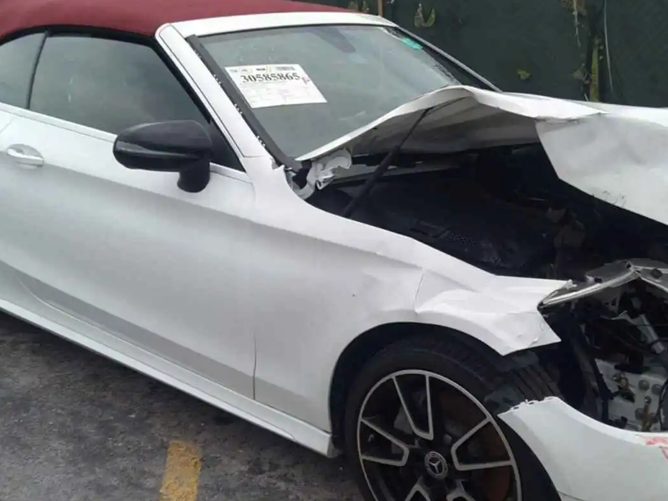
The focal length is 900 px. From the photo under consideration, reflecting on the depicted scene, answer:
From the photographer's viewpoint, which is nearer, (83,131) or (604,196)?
(604,196)

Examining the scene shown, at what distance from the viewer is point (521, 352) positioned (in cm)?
233

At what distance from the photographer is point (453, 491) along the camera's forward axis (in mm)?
2538

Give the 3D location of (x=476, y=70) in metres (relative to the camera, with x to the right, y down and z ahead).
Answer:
(1.20, -1.51, 7.50)

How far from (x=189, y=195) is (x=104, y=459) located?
1.07 meters

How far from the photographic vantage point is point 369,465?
2.73 metres

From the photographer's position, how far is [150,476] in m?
3.21

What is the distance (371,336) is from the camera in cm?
263

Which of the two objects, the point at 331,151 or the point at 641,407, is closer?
the point at 641,407

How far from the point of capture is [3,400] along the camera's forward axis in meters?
3.80

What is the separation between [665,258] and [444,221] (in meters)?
0.67

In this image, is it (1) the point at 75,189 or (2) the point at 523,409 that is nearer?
(2) the point at 523,409

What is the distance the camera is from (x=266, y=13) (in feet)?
11.8

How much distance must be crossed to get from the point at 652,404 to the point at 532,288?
470 mm

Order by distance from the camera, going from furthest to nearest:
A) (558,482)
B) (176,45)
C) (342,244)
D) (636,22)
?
1. (636,22)
2. (176,45)
3. (342,244)
4. (558,482)

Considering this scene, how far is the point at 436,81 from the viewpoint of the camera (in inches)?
148

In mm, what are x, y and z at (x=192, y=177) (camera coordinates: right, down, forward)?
(-462, -238, 2970)

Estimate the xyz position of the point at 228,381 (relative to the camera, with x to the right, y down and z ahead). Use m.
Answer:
(-0.36, 0.45, 3.10)

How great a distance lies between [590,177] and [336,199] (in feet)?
2.57

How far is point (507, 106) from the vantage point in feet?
8.25

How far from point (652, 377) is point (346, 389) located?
0.92m

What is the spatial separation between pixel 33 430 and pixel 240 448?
84cm

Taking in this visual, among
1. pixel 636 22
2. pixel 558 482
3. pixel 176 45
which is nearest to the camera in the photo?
pixel 558 482
